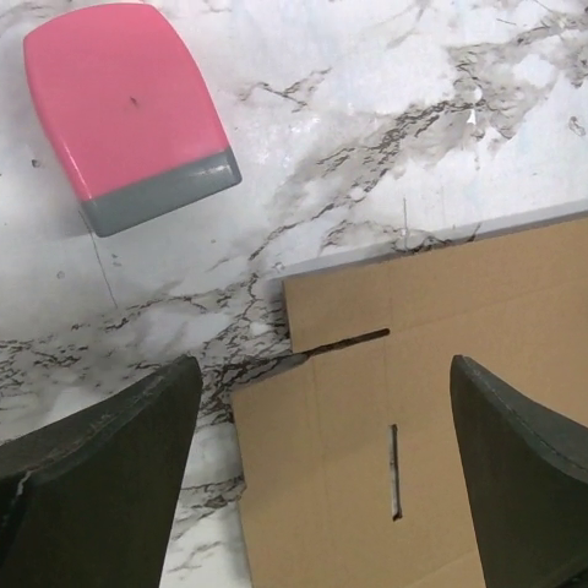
To keep clear of the pink eraser, which way should the gripper head, right or left, from the camera's view?
Answer: Right.
If the hand sits mid-frame, which side of it, right or left, has more room to spare because of the pink eraser?
Answer: Right.
If the cardboard at (555, 300) were pushed directly toward the centre of the photo, which way would it move in the image, right or left?
Answer: Left.
